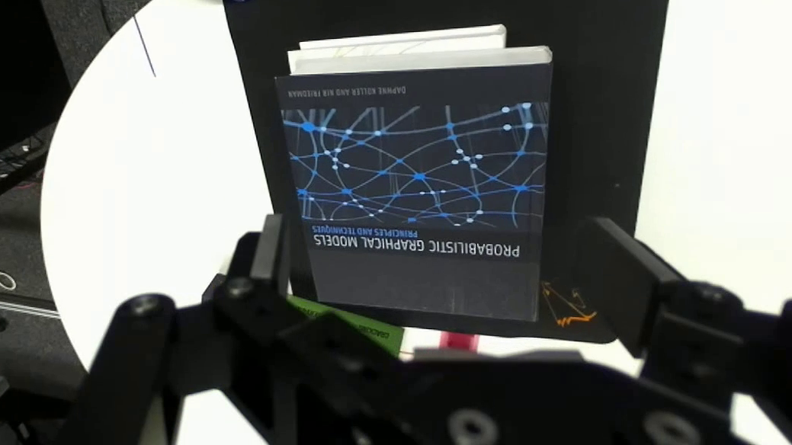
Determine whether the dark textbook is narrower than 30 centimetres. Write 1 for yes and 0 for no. 1
